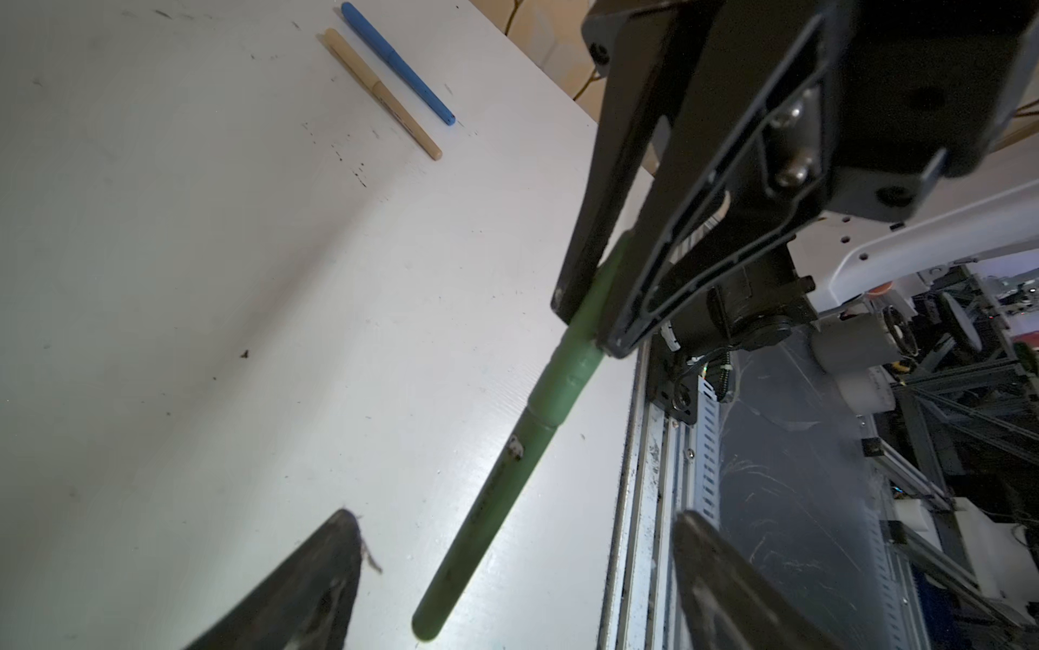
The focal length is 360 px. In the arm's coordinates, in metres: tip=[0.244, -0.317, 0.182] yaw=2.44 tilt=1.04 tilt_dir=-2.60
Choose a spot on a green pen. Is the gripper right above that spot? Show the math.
Green pen: at (507, 478)
Where the gripper would land: (485, 534)
Error right in the picture ≈ 0.001 m
Error up in the picture ≈ 0.014 m
Picture right, in the arm's axes = (cos(yaw), sin(yaw)) = (cos(2.44), sin(2.44)) = (-0.764, 0.645)
Picture up, in the arm's axes = (-sin(yaw), cos(yaw)) = (-0.645, -0.764)
Move = error right × picture right + error up × picture up = 0.001 × (-0.764, 0.645) + 0.014 × (-0.645, -0.764) = (-0.010, -0.010) m
Goal = tip + move = (0.244, -0.317) + (-0.010, -0.010) = (0.234, -0.327) m
Distance to move = √((-0.010)² + (-0.010)²) = 0.014 m
Lined up (within 0.02 m)? 0.014 < 0.02, so yes
